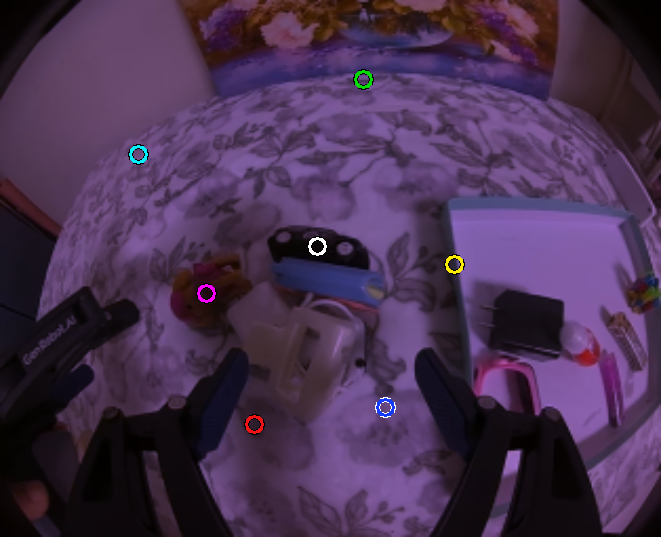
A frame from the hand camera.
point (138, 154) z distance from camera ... 35 centimetres
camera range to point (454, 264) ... 15 centimetres
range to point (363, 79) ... 28 centimetres
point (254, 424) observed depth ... 17 centimetres
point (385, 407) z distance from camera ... 16 centimetres
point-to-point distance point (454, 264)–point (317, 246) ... 9 centimetres
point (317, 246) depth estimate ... 17 centimetres
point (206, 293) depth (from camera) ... 16 centimetres
